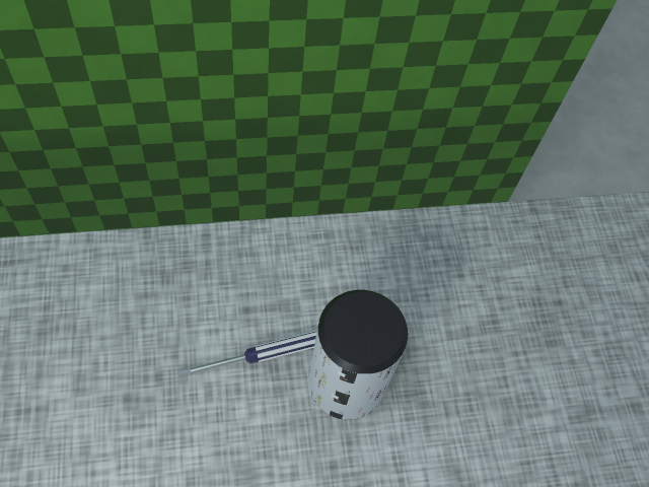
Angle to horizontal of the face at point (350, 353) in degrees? About 0°.
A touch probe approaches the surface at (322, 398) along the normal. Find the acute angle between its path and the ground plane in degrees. About 0°.
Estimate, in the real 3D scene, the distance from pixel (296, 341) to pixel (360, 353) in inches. About 5.0 inches.
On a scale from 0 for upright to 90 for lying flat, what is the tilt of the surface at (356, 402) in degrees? About 0°.
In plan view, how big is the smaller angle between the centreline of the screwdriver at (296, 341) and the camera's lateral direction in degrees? About 17°.
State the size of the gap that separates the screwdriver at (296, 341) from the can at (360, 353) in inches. About 0.2 inches.
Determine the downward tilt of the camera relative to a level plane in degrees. About 60°.
